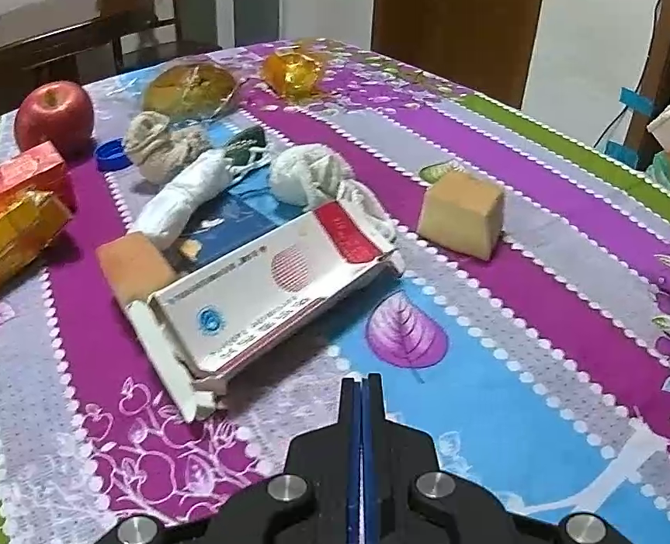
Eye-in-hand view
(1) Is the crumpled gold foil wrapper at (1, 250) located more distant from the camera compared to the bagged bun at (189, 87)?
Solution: No.
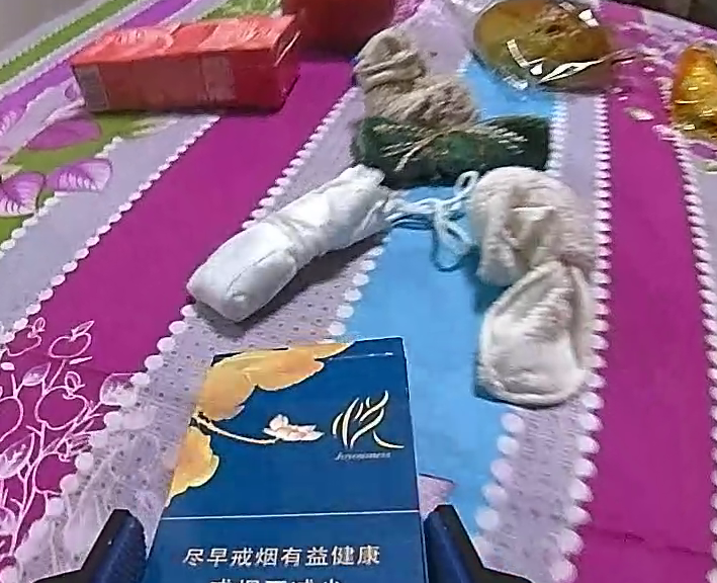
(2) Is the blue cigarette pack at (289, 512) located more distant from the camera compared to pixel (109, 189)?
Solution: No.
